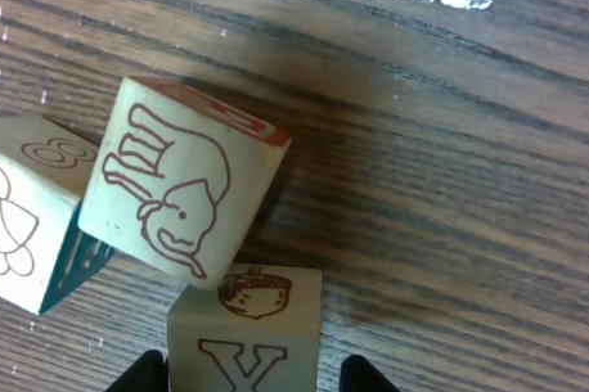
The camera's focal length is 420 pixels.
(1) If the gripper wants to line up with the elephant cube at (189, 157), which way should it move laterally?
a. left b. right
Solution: a
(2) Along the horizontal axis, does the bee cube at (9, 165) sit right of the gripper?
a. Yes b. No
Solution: b
